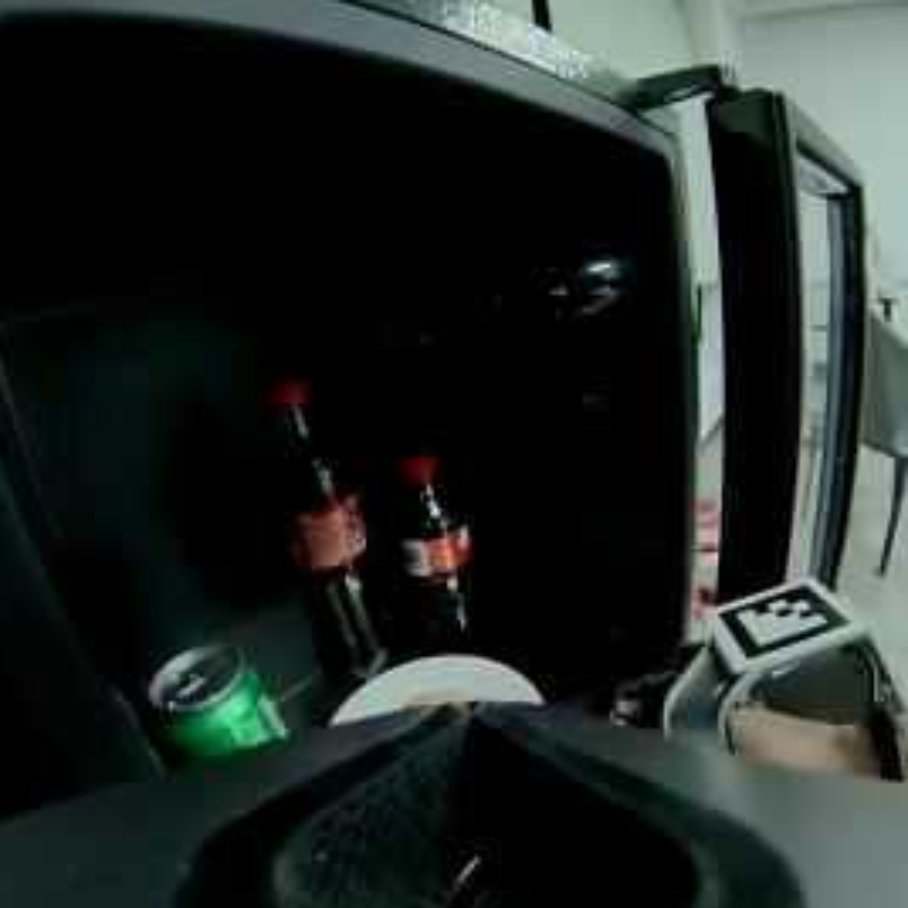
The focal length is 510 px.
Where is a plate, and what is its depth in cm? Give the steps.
Location: (435, 686)
Edges: (354, 692), (522, 675)
Apparent size = sqrt((522 - 354)^2 + (692 - 675)^2) = 169 px
Actual size ≈ 13.3 cm
Distance from the camera = focal length * actual size / apparent size = 510 * 13.3 / 169 = 40.1 cm
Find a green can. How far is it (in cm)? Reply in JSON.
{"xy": [204, 699], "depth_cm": 24.9}
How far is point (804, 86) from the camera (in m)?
2.703
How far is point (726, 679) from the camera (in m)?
0.207
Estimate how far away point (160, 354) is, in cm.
35.5
